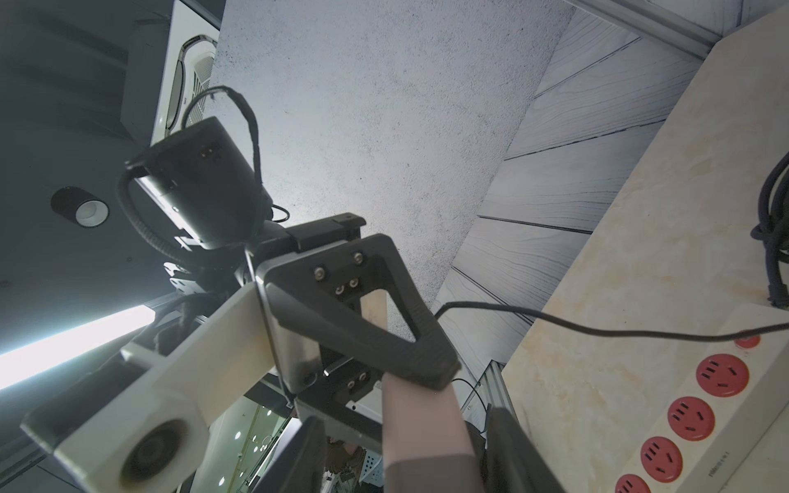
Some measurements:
[INFO] left or right from the gripper to the power strip: right
[INFO] fingers to the power strip forward along the gripper's axis: 4 inches
